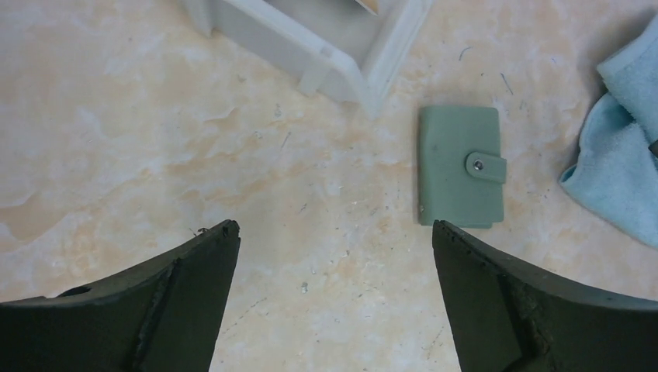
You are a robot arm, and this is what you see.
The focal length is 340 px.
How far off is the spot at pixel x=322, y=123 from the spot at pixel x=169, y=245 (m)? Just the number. 0.153
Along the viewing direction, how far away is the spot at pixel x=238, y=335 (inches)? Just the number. 10.2
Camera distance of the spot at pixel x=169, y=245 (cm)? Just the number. 25.0
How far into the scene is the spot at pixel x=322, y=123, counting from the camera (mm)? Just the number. 282
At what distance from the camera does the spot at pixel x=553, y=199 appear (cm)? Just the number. 34.1
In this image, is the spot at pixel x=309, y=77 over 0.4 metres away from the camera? No
